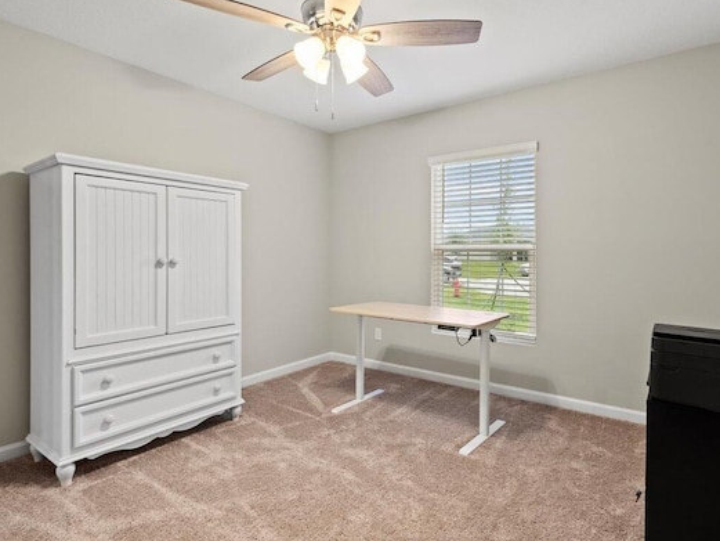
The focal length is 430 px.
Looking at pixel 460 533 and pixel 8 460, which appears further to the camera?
pixel 8 460

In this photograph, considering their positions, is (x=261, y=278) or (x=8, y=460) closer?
(x=8, y=460)

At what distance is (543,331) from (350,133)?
274 cm

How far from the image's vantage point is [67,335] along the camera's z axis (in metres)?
2.29

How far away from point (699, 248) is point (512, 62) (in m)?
1.74

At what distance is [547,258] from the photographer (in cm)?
332

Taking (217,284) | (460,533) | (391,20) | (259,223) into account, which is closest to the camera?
(460,533)

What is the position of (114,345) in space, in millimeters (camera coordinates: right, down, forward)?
(-1399, 424, 2480)

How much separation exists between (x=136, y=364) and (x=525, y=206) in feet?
9.88

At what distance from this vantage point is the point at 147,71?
10.3 feet

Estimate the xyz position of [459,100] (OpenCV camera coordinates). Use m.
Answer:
(0.86, -1.47, 3.64)

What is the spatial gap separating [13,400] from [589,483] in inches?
129

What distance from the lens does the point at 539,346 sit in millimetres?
3363

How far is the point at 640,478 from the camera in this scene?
7.34 feet

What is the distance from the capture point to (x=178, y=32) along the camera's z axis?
260 centimetres

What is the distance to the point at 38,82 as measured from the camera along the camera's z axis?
104 inches

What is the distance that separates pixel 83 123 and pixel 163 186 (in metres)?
0.75

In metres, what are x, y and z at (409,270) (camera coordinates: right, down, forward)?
(0.49, 0.00, 4.12)

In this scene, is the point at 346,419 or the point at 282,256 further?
the point at 282,256

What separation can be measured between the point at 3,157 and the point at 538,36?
127 inches

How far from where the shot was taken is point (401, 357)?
13.8 feet

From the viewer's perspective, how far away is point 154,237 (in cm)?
265

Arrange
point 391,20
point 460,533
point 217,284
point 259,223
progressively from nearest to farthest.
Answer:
point 460,533 < point 391,20 < point 217,284 < point 259,223
